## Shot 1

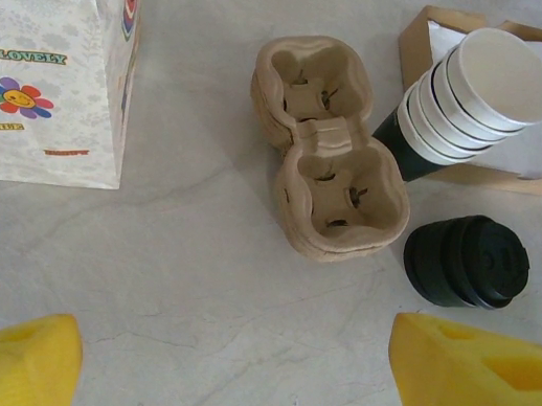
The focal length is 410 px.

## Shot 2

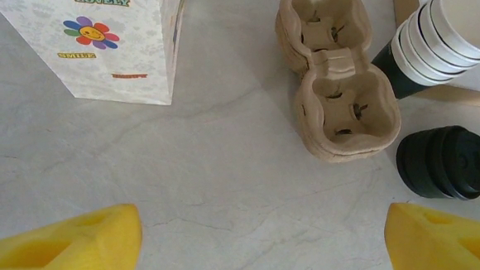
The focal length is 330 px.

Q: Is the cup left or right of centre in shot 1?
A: right
